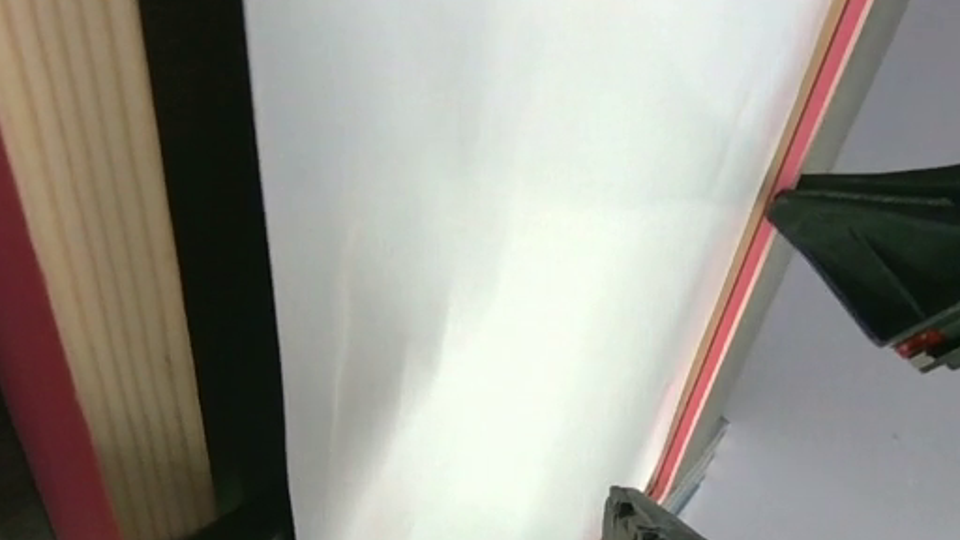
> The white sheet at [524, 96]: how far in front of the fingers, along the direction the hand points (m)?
0.066 m
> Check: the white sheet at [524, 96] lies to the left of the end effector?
no
